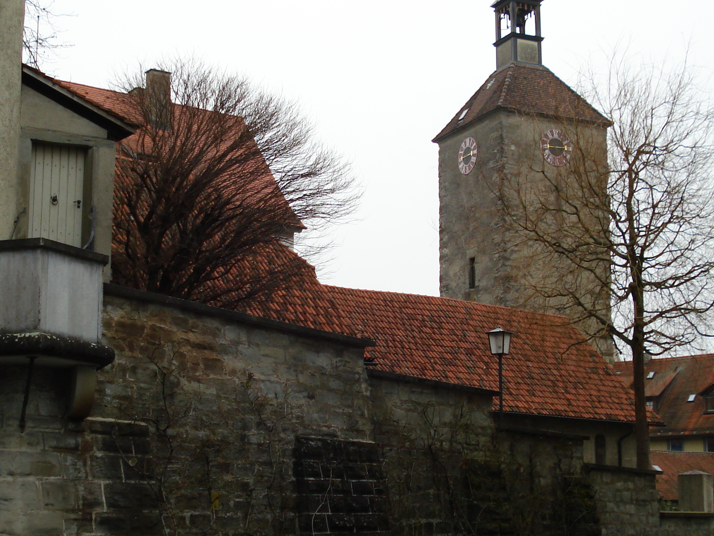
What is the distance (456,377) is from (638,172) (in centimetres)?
739

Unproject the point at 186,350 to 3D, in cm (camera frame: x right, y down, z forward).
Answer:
(-185, 90, 1114)

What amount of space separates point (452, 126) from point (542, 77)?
16.0 feet

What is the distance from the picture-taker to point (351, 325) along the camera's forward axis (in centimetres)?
2542

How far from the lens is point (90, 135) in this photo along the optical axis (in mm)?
15083

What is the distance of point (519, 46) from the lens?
171 ft

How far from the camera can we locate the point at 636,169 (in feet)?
91.1

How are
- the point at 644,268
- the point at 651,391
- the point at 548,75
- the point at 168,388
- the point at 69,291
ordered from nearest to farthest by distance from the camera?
the point at 69,291 < the point at 168,388 < the point at 644,268 < the point at 548,75 < the point at 651,391

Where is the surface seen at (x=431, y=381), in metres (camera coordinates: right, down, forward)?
(1.10, 1.68, 15.37)

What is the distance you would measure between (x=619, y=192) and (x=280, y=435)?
58.9ft

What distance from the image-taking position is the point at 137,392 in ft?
34.1

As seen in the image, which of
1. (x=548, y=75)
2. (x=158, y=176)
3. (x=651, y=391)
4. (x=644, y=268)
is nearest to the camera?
(x=158, y=176)

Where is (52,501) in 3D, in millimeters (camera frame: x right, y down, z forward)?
(-2682, 2056, 8926)

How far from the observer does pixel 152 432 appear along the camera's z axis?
10509 mm

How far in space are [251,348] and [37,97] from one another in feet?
17.6

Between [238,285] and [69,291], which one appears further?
[238,285]

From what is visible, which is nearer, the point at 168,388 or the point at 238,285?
the point at 168,388

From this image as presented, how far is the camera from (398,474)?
47.4 ft

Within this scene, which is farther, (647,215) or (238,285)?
(647,215)

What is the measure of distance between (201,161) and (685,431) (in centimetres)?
4343

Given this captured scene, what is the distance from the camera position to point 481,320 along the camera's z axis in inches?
1166

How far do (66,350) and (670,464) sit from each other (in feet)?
145

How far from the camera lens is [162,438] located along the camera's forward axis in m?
10.6
